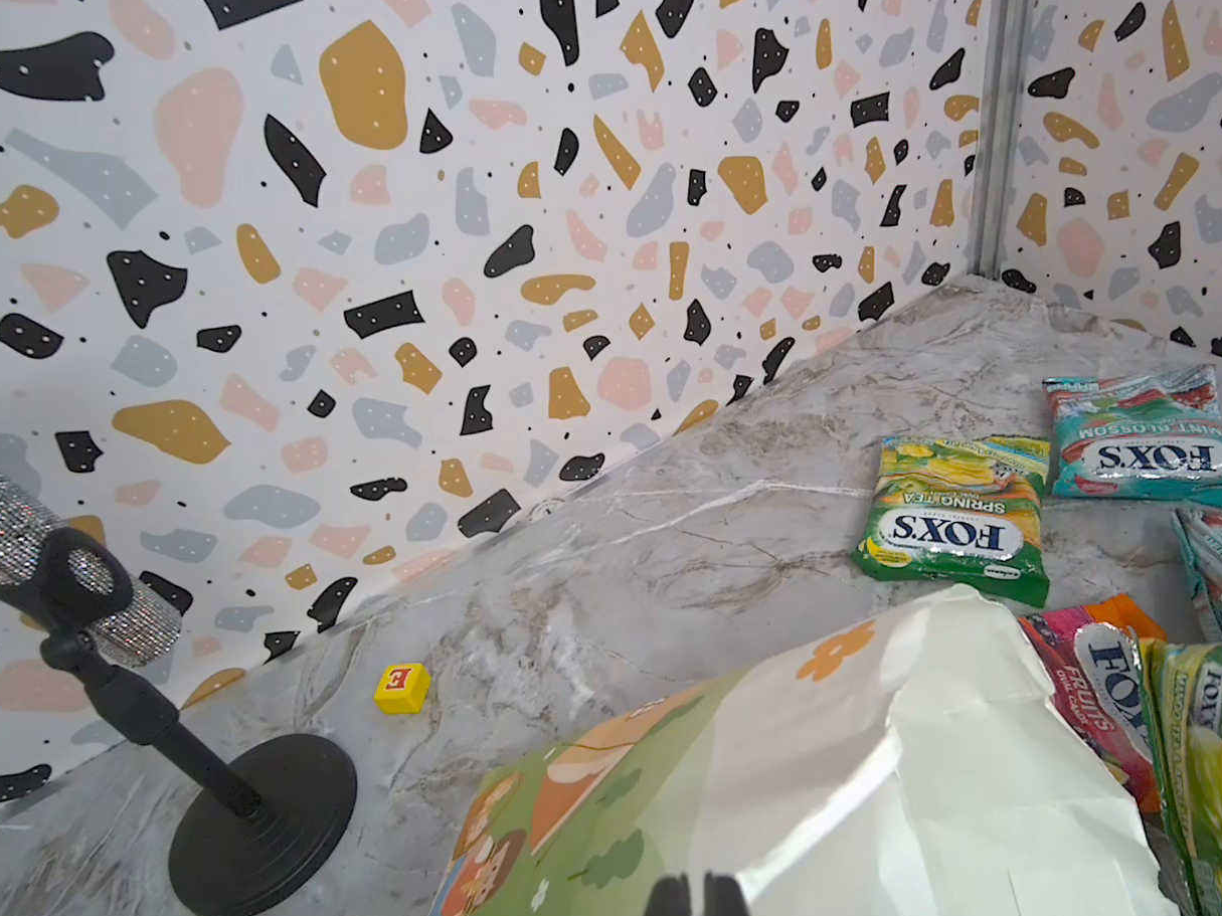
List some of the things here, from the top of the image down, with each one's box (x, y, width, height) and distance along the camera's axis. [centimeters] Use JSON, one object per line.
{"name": "red candy bag", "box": [1020, 594, 147, 219], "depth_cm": 41.7}
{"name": "small yellow cube", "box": [374, 664, 56, 50], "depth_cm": 48.9}

